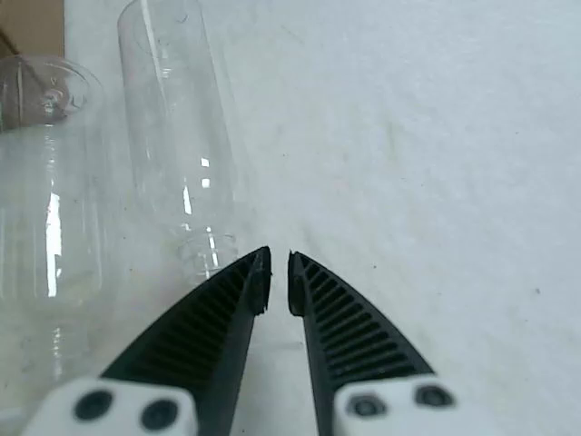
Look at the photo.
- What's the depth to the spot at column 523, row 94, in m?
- 0.22 m.
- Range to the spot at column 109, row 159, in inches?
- The camera is 8 in from the spot at column 109, row 159.
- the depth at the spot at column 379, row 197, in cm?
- 19 cm or so.
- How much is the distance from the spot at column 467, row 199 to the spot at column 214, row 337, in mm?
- It comes to 144 mm.
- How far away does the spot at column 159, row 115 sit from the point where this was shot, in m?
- Maybe 0.21 m.
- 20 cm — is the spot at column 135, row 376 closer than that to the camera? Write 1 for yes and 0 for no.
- 1
